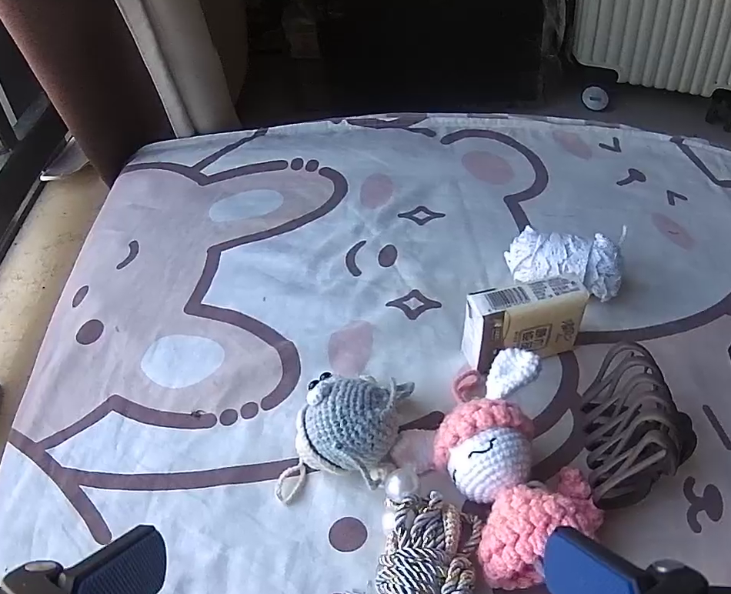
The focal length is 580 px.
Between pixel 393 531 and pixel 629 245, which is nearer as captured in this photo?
pixel 393 531

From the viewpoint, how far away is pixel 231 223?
486 millimetres

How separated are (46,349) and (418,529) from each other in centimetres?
33.9

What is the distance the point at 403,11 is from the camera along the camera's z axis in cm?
78.2

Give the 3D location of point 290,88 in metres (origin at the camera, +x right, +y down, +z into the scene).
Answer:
(-0.123, -0.355, 0.921)

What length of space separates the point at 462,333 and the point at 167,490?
0.22 m

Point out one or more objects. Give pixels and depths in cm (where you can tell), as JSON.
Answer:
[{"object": "cartoon-print sheet", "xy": [217, 266], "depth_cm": 45.1}, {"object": "small yellow carton", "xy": [525, 324], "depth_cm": 33.5}, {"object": "pink crochet doll", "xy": [503, 460], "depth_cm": 27.3}, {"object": "crumpled white wad", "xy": [565, 255], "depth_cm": 37.8}, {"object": "braided cord tassel", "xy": [418, 582]}, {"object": "grey crochet toy", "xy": [349, 425], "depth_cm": 29.0}]

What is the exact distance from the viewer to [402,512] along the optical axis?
271 millimetres

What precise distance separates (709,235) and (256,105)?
714 millimetres

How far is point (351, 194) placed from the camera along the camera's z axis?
0.50 meters

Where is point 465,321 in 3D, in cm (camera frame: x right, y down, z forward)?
(6.2, 1.4, 35.4)

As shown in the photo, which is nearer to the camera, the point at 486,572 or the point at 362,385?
the point at 486,572

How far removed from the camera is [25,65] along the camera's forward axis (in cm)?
57.6

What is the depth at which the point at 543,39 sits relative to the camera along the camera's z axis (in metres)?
0.82

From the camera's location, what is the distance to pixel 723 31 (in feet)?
2.57

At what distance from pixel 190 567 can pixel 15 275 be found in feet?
1.47

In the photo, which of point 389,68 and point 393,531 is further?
point 389,68

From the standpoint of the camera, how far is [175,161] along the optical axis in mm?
557
